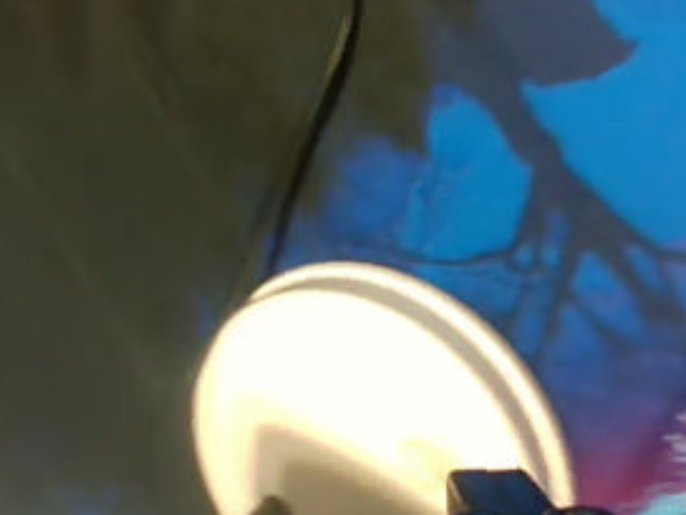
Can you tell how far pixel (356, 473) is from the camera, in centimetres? 39 centimetres
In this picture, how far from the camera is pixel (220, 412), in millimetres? 417 millimetres
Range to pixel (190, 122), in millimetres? 415 millimetres
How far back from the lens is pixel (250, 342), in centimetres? 40 centimetres
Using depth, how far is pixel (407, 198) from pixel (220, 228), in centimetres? 8 centimetres
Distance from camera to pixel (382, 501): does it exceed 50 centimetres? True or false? false
